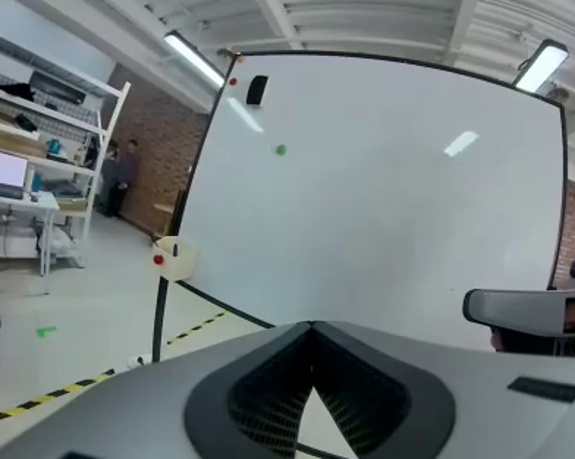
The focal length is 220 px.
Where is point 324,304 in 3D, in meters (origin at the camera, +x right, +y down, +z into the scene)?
(0.098, 0.205, 0.586)

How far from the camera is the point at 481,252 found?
44.2 cm

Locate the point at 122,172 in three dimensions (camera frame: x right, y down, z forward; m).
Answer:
(-3.548, -1.141, 4.176)

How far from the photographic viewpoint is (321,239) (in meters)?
0.591

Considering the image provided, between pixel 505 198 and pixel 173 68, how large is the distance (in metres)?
4.082

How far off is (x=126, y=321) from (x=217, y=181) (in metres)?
1.978

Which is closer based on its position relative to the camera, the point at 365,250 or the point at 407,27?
the point at 365,250

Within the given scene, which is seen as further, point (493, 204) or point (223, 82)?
point (223, 82)

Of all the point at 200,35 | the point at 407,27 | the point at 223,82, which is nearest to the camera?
the point at 223,82

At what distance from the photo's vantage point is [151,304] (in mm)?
2172

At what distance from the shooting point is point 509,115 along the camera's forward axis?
0.400 m

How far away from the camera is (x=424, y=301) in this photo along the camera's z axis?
494 millimetres

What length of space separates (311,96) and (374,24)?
168.2cm

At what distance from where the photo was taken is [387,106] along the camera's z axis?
0.532 meters

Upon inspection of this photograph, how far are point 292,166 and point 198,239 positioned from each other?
15.62 inches

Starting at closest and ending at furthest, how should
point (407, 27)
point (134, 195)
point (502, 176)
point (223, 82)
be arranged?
point (502, 176) → point (223, 82) → point (407, 27) → point (134, 195)

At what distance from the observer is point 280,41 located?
1808 millimetres

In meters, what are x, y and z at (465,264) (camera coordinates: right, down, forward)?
(0.448, 0.099, 0.457)

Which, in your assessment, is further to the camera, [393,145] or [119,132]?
[119,132]

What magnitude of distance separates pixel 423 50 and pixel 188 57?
2396mm

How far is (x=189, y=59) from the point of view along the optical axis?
6.513 feet

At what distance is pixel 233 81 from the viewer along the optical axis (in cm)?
72.0

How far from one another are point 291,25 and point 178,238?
221.6cm
